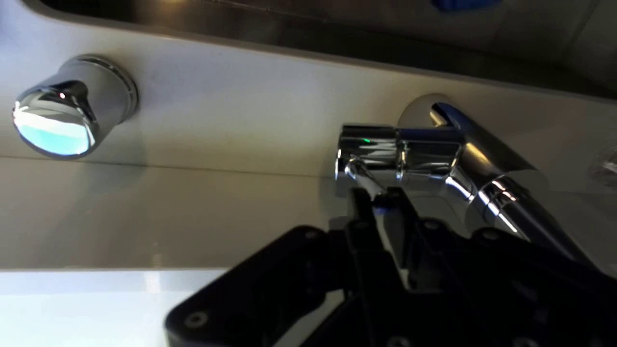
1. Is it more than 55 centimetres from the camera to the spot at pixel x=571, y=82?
no
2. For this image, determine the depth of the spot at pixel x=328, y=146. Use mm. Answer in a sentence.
The spot at pixel x=328, y=146 appears at a camera distance of 286 millimetres.
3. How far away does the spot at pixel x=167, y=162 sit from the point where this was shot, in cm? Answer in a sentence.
The distance from the camera to the spot at pixel x=167, y=162 is 26.8 centimetres.
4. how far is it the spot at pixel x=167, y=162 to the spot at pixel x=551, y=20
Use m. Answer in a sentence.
In the real scene, the spot at pixel x=167, y=162 and the spot at pixel x=551, y=20 are separated by 0.482 metres, point to point.
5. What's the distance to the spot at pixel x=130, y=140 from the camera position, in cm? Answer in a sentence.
In this image, the depth of the spot at pixel x=130, y=140 is roughly 25.4 centimetres.
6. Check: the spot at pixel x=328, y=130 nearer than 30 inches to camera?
yes
